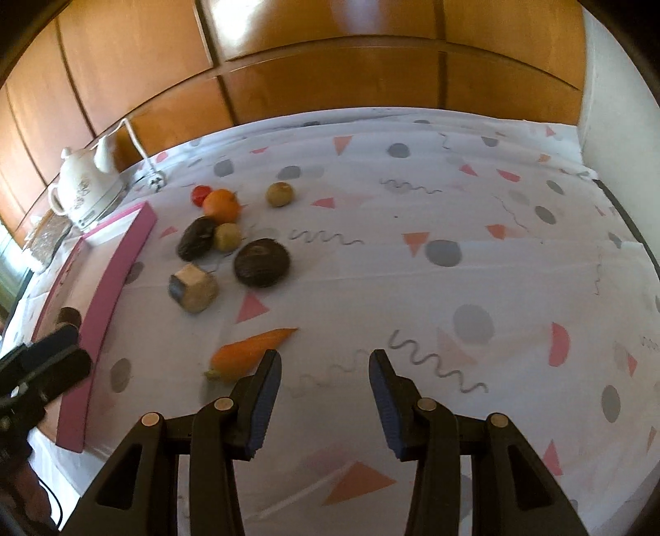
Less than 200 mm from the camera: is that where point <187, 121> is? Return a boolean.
false
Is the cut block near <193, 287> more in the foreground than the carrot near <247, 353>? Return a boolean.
false
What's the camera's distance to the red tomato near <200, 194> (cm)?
26.0 cm
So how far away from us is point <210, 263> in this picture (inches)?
8.3 in
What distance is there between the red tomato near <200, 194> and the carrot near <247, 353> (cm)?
21.5 cm
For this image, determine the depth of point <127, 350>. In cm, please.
16.3 cm
